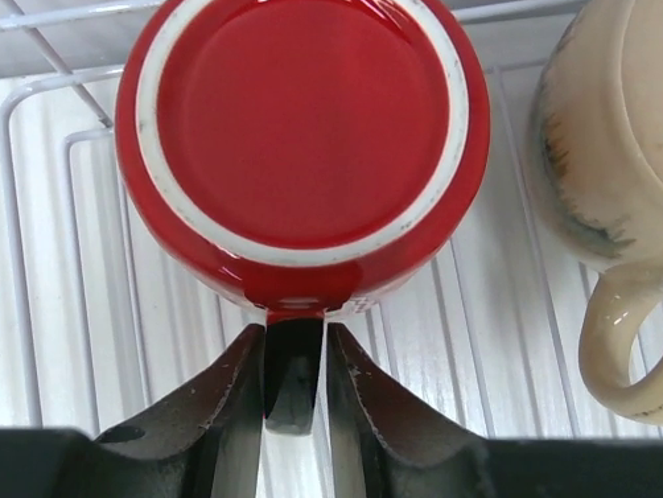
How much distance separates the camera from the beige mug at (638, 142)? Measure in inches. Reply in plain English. The estimated depth of the beige mug at (638, 142) from the camera is 4.9 inches.
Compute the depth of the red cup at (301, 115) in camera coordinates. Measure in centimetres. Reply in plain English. Measured from the camera, the red cup at (301, 115) is 10.7 centimetres away.
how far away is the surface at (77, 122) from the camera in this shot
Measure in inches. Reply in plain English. The z-distance from the camera to the surface at (77, 122) is 8.4 inches.
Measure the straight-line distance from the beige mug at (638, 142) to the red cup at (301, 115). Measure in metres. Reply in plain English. The beige mug at (638, 142) and the red cup at (301, 115) sit about 0.079 metres from each other.
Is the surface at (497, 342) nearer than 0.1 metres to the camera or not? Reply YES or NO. NO
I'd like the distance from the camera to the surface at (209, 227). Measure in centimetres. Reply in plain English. Seen from the camera, the surface at (209, 227) lies at a depth of 10.0 centimetres.
